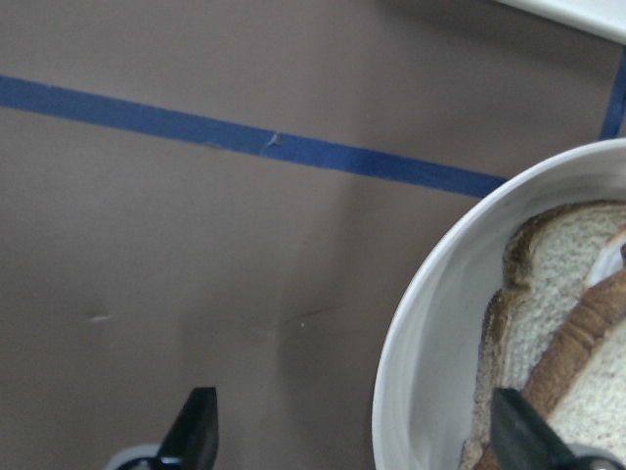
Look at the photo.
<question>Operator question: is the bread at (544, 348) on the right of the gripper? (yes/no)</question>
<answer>Yes.</answer>
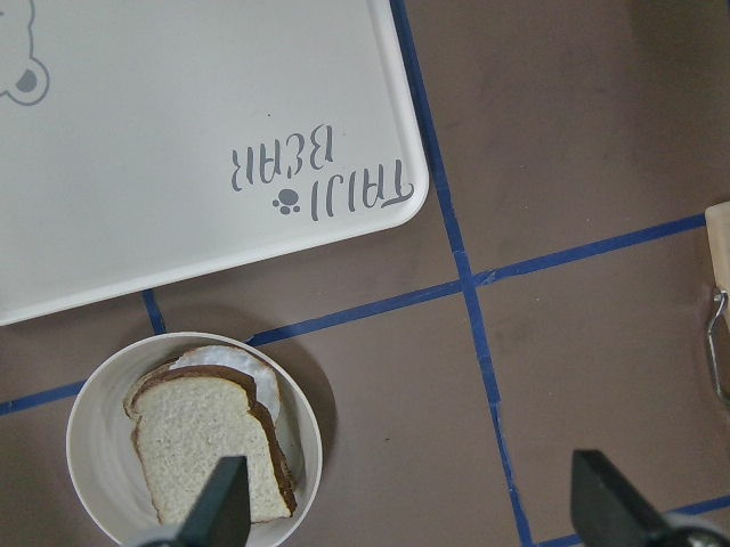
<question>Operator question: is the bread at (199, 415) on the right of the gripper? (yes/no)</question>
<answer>No.</answer>
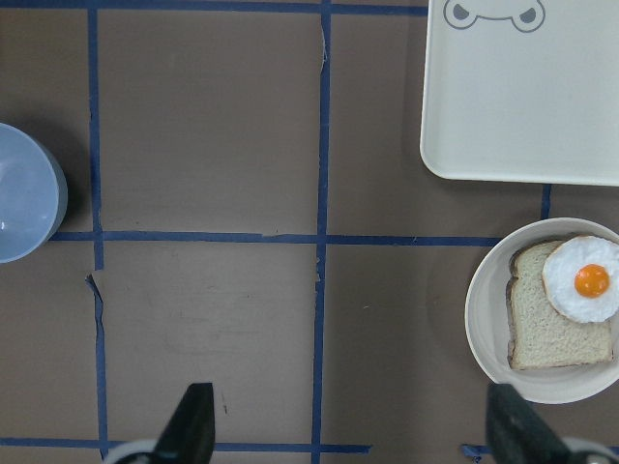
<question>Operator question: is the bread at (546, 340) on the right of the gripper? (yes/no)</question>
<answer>Yes.</answer>
